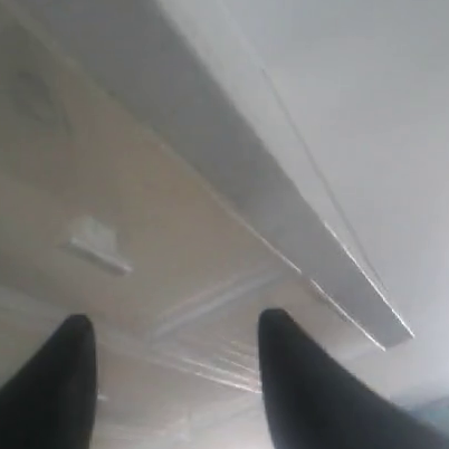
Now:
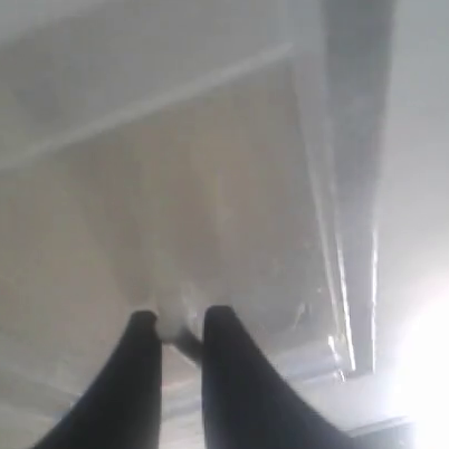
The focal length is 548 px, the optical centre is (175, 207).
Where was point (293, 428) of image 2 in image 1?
on the gripper
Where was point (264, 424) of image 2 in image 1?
on the gripper
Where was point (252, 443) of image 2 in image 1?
on the gripper
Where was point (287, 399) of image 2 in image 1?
on the gripper
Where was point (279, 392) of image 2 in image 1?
on the gripper
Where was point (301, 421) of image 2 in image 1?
on the gripper
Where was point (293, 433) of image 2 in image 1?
on the gripper
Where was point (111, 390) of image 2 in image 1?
on the gripper
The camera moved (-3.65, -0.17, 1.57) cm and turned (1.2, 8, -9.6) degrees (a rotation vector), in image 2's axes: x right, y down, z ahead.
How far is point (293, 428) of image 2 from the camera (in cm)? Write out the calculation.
In image 1: it moves with the camera, so can't triangulate
Depth ≈ 7.2 cm
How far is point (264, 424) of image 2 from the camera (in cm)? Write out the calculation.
In image 1: it moves with the camera, so can't triangulate
Depth ≈ 7.4 cm
